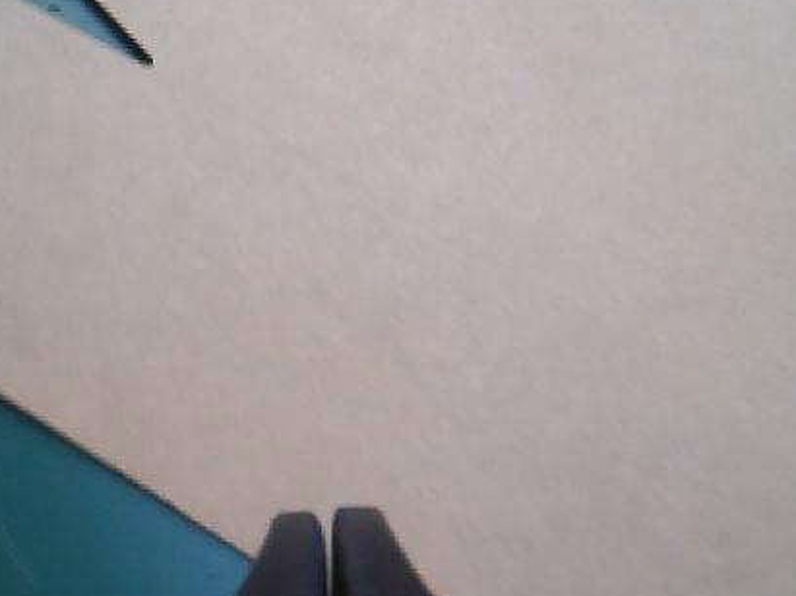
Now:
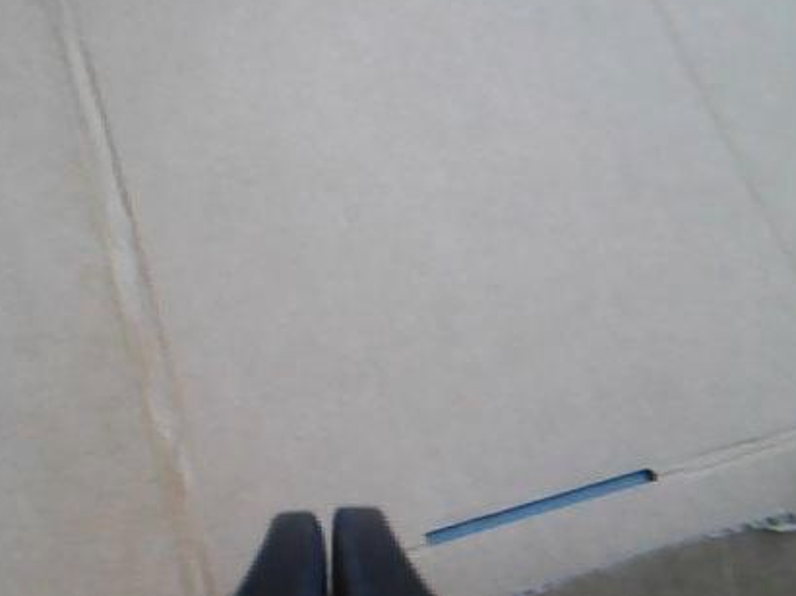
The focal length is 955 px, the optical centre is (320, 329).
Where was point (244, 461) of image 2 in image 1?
[177, 483]
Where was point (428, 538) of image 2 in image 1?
hidden
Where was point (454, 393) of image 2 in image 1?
[394, 407]
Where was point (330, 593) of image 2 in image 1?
on the gripper
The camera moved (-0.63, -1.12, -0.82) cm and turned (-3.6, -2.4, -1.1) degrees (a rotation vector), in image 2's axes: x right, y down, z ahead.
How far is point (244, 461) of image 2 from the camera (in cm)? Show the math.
Match in image 1: (177, 483)
Lens distortion: small
Corrected for the turn = (177, 483) rotated by (3.6, 2.4, 1.1) degrees = (216, 419)
Shift in y = 419 - 461 = -42 px
Pixels from centre = 419 - 329 = 90 px
Depth = (focal length * move down - pixels from centre * move ahead) / shift = (955 * (-1.12) - 90 * (-0.82)) / (-42) = (-1069.6 - (-73.8)) / (-42) = -995.8 / (-42) = 23.7 cm
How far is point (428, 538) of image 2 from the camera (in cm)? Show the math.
Match in image 1: hidden, so can't triangulate
Estimated depth: about 23.1 cm
